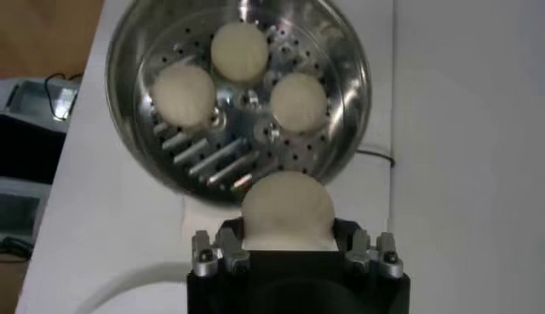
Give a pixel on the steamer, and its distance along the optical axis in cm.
(129, 52), 33 cm

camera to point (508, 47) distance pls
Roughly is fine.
36 cm

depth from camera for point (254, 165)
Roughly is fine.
38 cm

